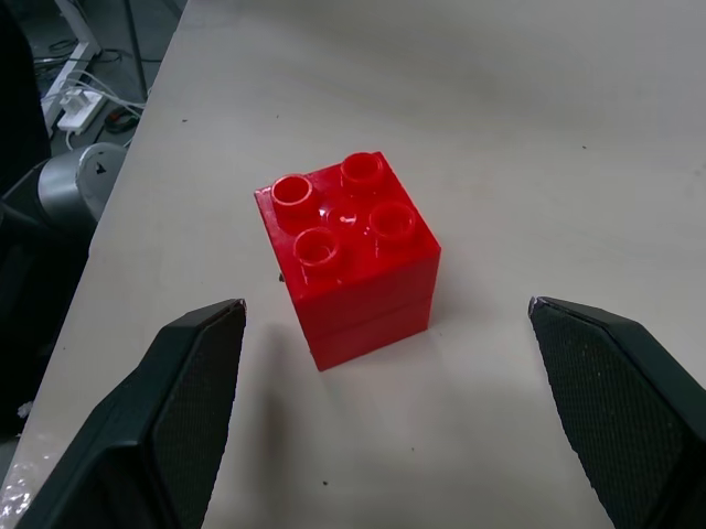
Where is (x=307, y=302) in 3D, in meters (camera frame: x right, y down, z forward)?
(-0.008, 0.007, 0.081)

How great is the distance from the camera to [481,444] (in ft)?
0.305

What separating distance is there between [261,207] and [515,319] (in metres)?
0.067

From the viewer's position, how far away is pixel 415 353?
0.351ft

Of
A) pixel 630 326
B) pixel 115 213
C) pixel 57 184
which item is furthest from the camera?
pixel 57 184

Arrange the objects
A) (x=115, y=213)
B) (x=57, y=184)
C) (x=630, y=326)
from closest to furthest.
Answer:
(x=630, y=326) → (x=115, y=213) → (x=57, y=184)

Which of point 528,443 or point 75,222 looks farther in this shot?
point 75,222

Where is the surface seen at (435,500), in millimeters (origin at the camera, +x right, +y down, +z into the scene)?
(17, 48, 88)

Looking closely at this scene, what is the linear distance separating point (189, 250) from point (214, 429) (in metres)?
0.067

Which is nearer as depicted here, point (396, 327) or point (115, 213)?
point (396, 327)

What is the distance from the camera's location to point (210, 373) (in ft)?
0.250

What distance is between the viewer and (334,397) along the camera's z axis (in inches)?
4.04

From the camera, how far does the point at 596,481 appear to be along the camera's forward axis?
0.249 ft

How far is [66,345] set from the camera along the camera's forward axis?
0.116 m

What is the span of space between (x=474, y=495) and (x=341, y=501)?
0.089ft

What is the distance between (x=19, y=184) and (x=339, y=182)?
0.338 meters

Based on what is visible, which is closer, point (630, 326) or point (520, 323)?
point (630, 326)

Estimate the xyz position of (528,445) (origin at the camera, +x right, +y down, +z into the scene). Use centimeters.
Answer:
(3.7, 3.8, 9.1)

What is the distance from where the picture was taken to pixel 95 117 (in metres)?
1.578

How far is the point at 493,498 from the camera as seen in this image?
86mm

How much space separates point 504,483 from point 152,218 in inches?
4.77

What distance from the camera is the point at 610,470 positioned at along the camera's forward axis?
0.072 meters

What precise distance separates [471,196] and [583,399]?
7.0cm
